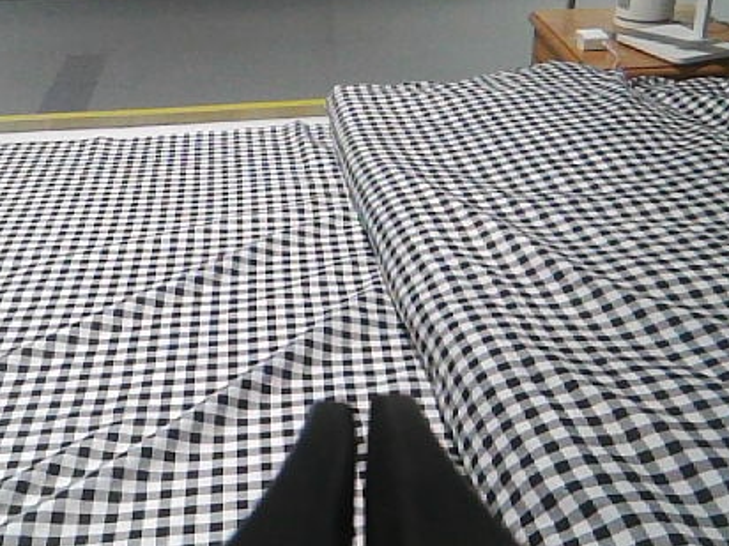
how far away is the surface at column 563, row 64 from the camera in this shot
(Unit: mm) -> ~1431 millimetres
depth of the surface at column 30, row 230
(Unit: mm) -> ~1150 millimetres
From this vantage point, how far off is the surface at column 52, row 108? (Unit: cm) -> ~307.4 centimetres
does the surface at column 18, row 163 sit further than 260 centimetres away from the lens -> no
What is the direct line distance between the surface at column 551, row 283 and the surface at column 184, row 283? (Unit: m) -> ~0.425 metres
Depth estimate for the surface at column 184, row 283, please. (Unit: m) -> ~1.020 metres
